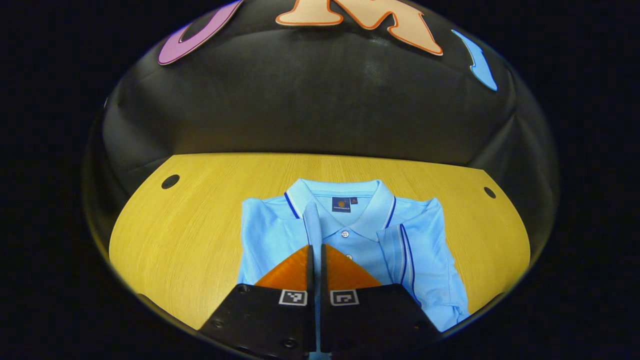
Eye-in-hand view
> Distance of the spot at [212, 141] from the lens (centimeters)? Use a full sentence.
Along the camera's viewing axis, the spot at [212, 141] is 29.9cm out.
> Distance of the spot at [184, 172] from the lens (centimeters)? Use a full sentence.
Along the camera's viewing axis, the spot at [184, 172] is 27.1cm out.
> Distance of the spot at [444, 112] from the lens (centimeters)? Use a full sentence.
Along the camera's viewing axis, the spot at [444, 112] is 23.5cm out.
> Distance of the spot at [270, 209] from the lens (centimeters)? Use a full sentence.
Along the camera's viewing axis, the spot at [270, 209] is 21.5cm out.
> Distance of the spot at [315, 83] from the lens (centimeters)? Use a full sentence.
Along the camera's viewing axis, the spot at [315, 83] is 22.2cm out.
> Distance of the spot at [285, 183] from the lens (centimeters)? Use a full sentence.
Along the camera's viewing axis, the spot at [285, 183] is 26.6cm out.
